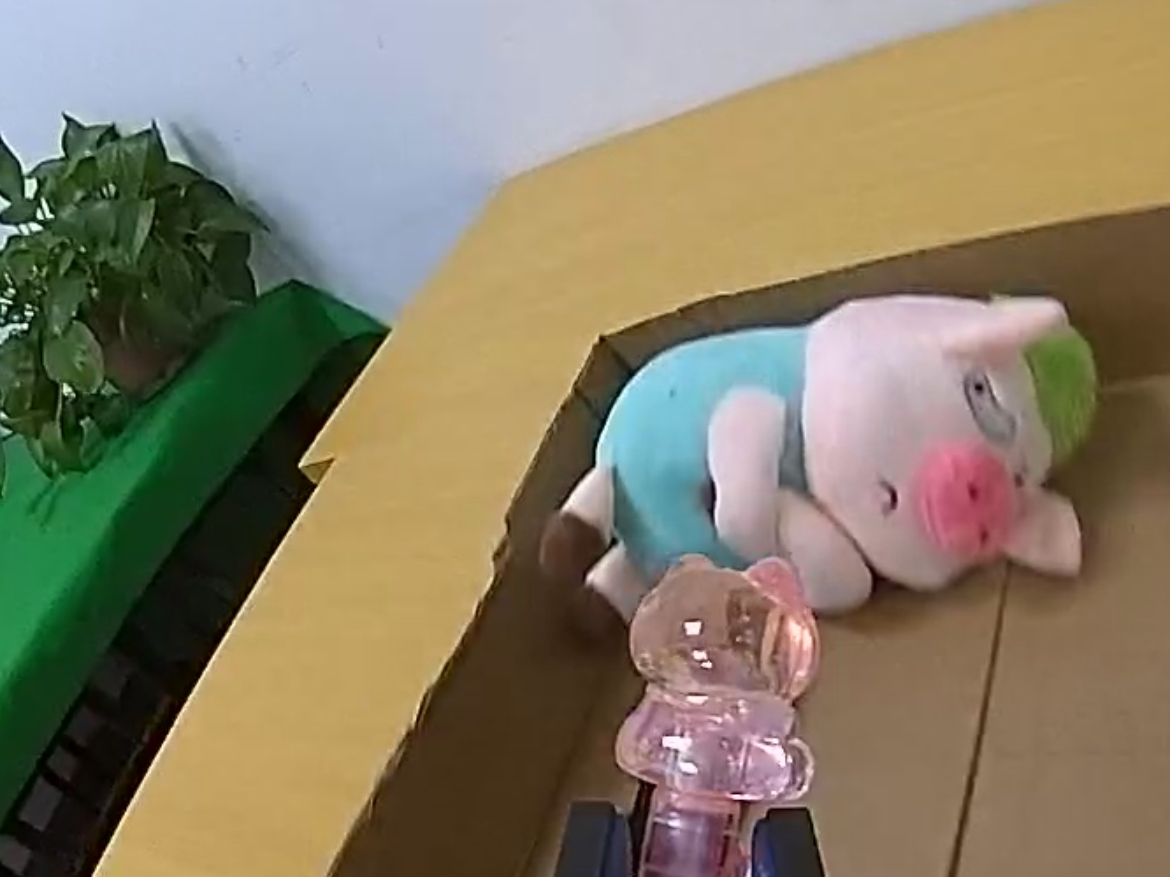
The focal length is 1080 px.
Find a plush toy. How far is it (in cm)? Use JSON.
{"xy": [870, 443], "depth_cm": 34.8}
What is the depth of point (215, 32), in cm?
97.6
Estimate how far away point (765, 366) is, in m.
0.376
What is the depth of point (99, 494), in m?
1.106
